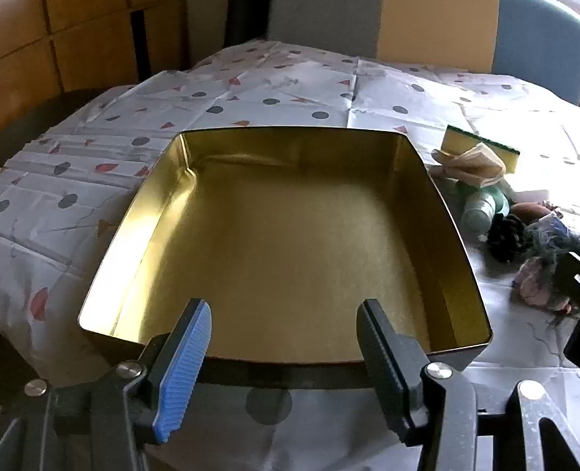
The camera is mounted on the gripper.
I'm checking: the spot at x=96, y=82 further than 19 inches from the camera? yes
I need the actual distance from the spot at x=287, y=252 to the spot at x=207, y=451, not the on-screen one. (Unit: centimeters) 18.6 centimeters
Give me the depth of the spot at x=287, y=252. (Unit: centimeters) 30.7 centimeters
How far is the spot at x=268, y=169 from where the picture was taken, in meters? 0.398 meters
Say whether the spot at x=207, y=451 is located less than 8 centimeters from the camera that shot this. no
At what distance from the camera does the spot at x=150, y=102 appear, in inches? 22.5 inches
